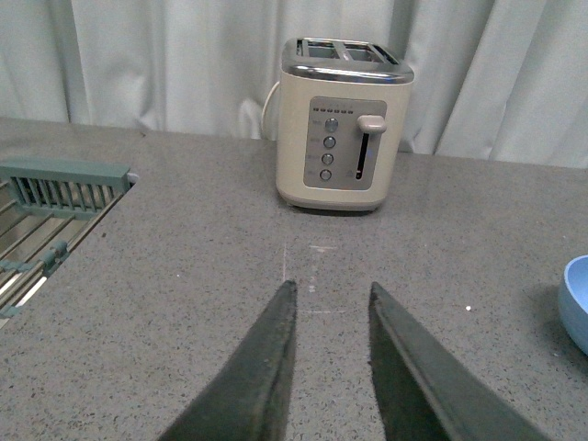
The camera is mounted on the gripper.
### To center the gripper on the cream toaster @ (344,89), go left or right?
Looks like right.

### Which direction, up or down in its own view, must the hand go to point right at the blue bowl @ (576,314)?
Down, as the camera sees it.

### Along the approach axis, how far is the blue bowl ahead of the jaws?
The blue bowl: 15.0cm.

